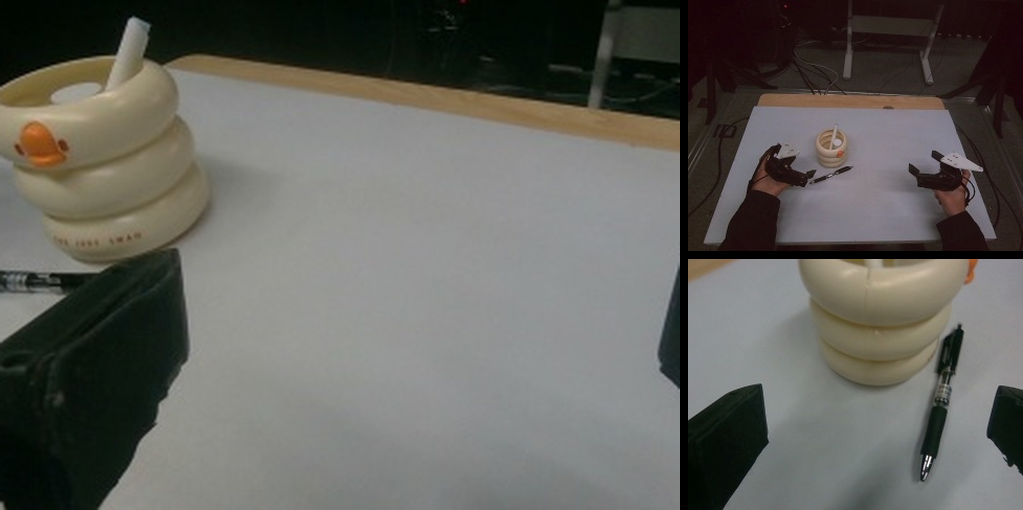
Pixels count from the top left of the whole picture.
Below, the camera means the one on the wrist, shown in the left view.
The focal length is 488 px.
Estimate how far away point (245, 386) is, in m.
0.220
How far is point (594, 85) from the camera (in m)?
1.551
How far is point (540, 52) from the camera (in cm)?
170.2
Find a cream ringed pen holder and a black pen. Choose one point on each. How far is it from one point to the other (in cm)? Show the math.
Cream ringed pen holder: at (94, 164), depth: about 25.5 cm
Black pen: at (5, 278), depth: about 28.1 cm
Offset across the image: about 9.2 cm
Depth offset = 28.1 - 25.5 = 2.6 cm
Straight-line distance = sqrt(offset across the image^2 + depth offset^2) = sqrt(9.2^2 + 2.6^2) = 9.6 cm
